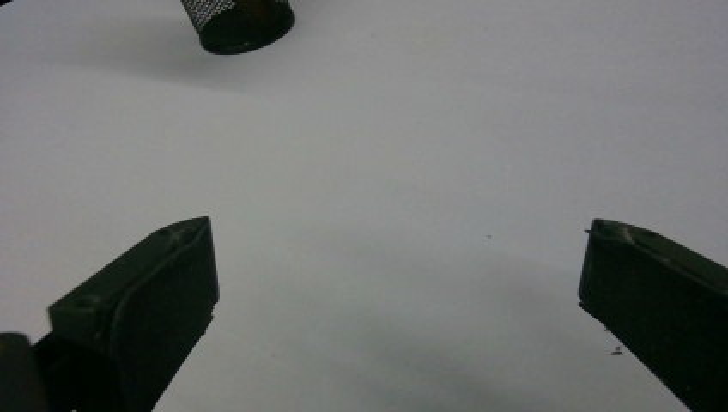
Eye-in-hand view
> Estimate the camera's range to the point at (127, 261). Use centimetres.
The depth is 6.5 cm.
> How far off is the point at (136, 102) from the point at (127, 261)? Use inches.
Looks like 10.0 in.
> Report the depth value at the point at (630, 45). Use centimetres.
22.5 cm from the camera.
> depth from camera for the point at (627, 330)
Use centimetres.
Approximately 7.7 cm.
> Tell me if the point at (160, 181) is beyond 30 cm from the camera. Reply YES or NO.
NO
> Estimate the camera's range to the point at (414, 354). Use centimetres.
Depth: 13.1 cm.
